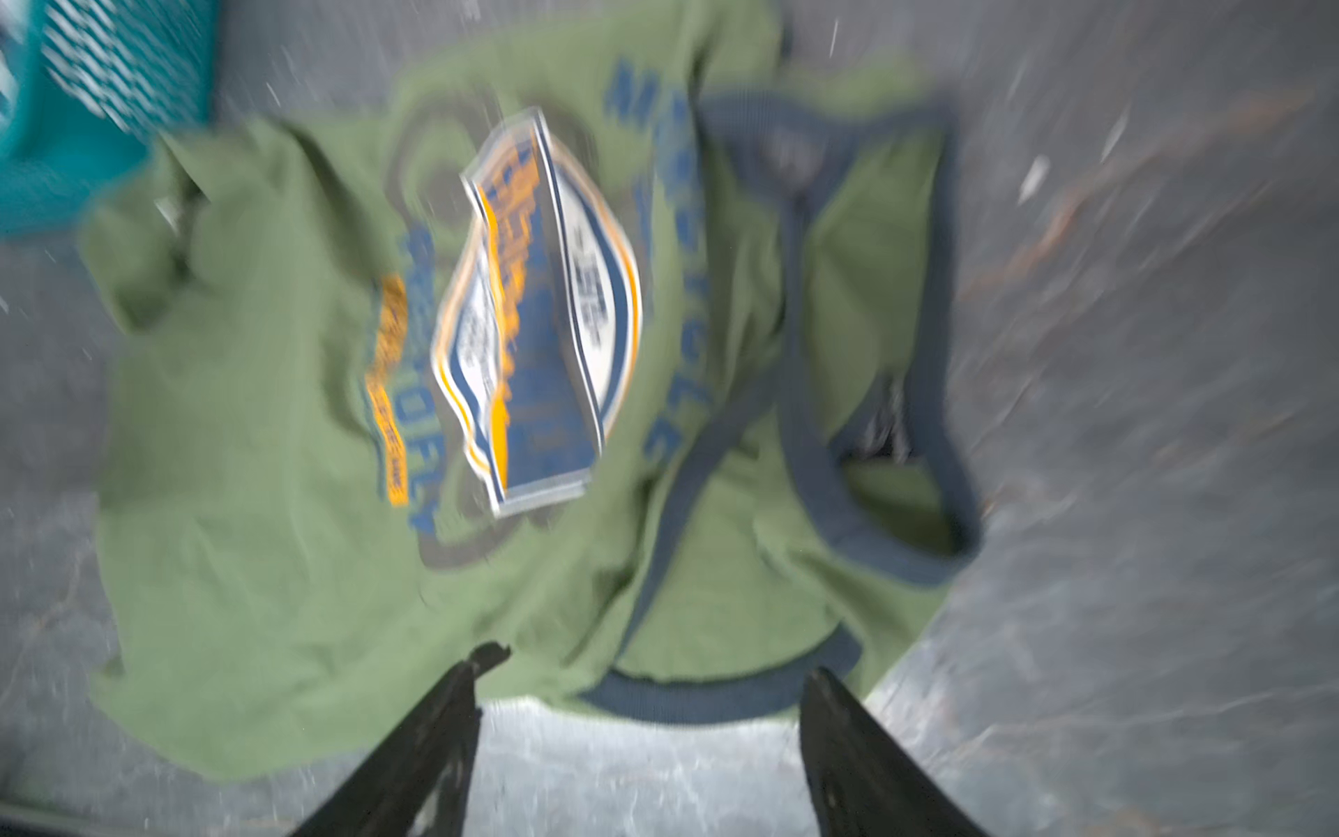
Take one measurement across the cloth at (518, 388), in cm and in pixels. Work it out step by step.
Physical span ≈ 36.0 cm
Edge pixels: (478, 43), (556, 704)
Span in pixels = √((556 - 478)² + (704 - 43)²) = 666 px
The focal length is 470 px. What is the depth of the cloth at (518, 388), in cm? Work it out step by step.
Depth = focal length · physical span / span in pixels = 470 · 36.0 / 666 = 25.4 cm
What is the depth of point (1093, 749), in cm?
18.6
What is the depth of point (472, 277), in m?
0.268
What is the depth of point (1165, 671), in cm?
18.1
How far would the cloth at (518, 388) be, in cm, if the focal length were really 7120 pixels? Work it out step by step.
Depth = focal length · physical span / span in pixels = 7120 · 36.0 / 666 = 384.9 cm
